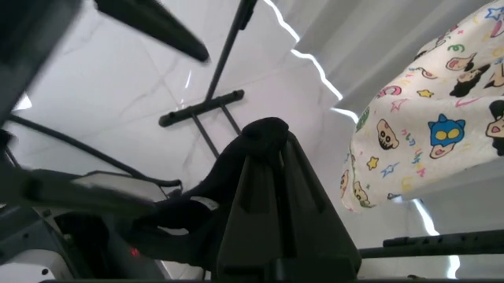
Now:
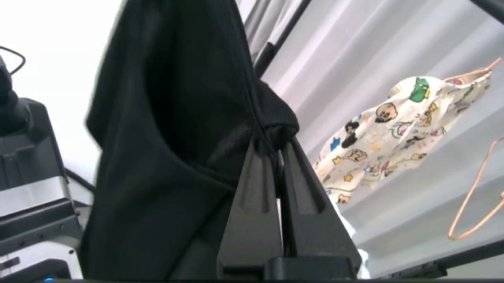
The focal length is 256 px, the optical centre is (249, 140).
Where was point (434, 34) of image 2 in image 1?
out of view
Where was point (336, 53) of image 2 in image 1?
out of view
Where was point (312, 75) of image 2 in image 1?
out of view
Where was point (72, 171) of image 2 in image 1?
[60, 130]
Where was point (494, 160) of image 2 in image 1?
out of view
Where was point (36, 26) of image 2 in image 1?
out of view
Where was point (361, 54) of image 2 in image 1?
out of view
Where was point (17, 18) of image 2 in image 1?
out of view
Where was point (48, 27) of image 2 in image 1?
out of view
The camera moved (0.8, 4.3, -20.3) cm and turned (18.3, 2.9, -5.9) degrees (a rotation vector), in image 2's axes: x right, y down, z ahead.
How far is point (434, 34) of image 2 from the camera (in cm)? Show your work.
Match in image 1: out of view, so can't triangulate
Depth ≈ 106.5 cm
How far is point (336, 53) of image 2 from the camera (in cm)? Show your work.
Match in image 1: out of view, so can't triangulate
Depth ≈ 142.3 cm
